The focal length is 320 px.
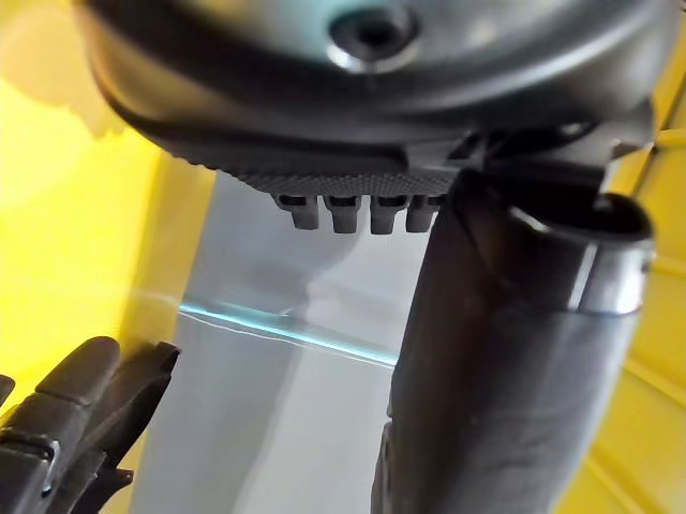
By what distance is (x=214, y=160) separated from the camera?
6.6 cm

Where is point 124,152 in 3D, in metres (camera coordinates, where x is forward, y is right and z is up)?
(0.230, -0.167, 0.088)

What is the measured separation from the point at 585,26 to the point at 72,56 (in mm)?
228

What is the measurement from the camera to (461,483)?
0.201 ft

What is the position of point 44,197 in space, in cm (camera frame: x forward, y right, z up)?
(17.7, -17.4, 4.3)

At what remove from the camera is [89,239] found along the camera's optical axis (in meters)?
0.225

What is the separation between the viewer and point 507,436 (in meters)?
0.057

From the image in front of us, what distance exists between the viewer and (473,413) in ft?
0.184

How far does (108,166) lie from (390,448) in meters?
0.255

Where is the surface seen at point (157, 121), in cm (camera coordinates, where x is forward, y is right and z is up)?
(5.7, -3.6, 2.7)

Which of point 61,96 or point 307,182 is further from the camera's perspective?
point 61,96

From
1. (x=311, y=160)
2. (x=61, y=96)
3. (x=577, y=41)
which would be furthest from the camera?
(x=61, y=96)

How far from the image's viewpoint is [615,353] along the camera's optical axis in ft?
0.172

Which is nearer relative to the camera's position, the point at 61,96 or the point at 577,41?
the point at 577,41

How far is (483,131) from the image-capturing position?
0.175 ft

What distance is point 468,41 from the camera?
0.045 metres

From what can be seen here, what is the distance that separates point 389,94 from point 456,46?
0.011m

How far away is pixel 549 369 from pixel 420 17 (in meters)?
0.055

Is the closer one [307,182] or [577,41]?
[577,41]

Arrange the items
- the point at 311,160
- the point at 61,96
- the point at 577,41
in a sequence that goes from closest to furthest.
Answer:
1. the point at 577,41
2. the point at 311,160
3. the point at 61,96

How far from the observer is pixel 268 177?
0.243 feet

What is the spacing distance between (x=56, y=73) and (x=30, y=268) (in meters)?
0.105
